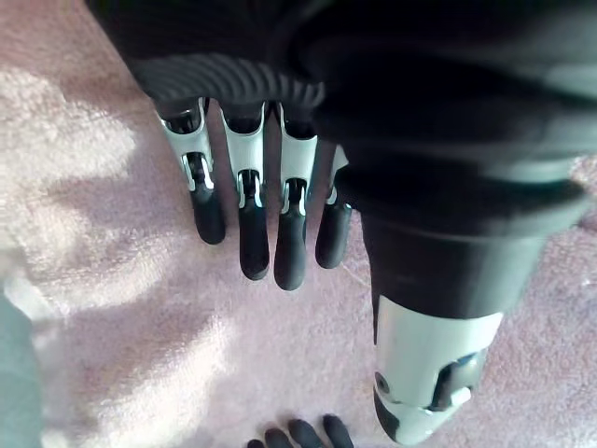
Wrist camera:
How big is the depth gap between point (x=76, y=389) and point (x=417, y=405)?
About 80 mm.
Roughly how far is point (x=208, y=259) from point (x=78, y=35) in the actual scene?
About 99 mm.
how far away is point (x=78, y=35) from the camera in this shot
About 97 mm.
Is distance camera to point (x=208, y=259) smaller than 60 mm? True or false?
False.
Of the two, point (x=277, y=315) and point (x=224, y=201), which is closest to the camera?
Point (x=224, y=201).
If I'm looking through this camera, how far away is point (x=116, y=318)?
About 146 mm.
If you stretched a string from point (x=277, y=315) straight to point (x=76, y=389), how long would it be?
About 119 mm.
